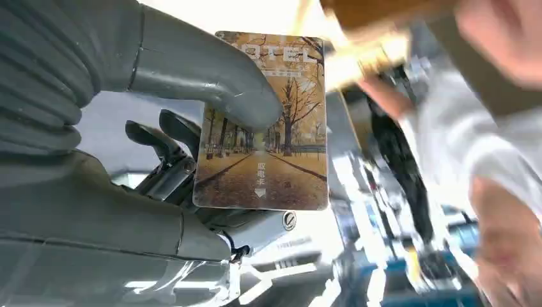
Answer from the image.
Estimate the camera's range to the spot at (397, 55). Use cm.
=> 52.5cm
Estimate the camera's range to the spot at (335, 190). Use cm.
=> 365.8cm
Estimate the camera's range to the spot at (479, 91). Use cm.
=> 29.3cm
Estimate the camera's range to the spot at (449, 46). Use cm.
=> 32.1cm
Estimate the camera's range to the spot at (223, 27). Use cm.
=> 34.8cm
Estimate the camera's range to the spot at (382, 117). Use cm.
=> 213.9cm
